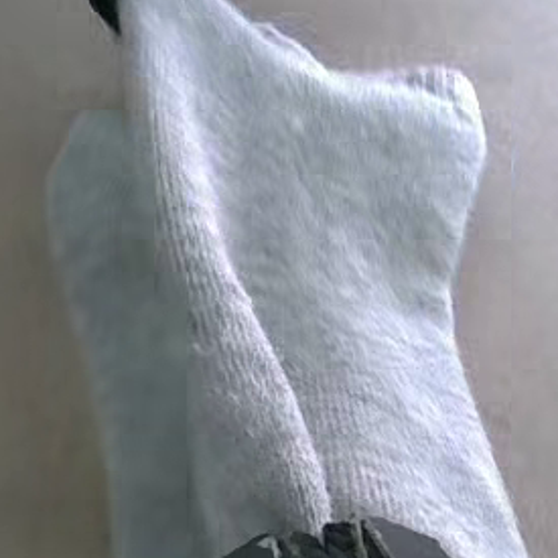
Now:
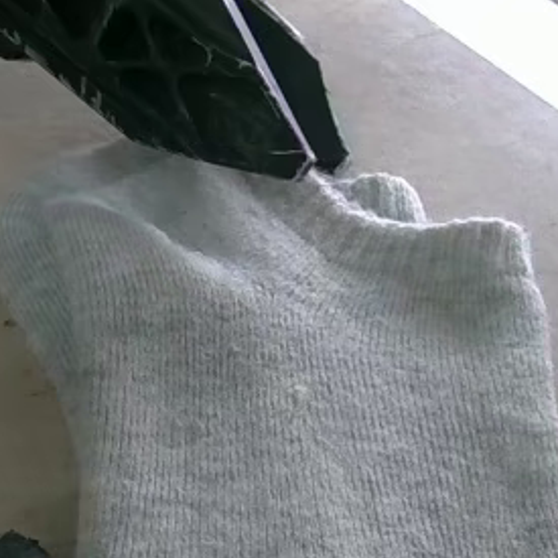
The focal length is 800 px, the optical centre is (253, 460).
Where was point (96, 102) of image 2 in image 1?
moved
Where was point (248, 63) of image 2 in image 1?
moved
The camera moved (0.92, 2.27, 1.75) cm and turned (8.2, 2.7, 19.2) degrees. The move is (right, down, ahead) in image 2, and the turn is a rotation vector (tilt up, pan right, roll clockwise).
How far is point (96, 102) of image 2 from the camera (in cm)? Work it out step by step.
Match in image 1: it moved, so can't triangulate
Depth by eye: about 16.0 cm
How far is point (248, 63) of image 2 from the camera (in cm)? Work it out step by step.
Match in image 1: it moved, so can't triangulate
Depth by eye: about 14.8 cm
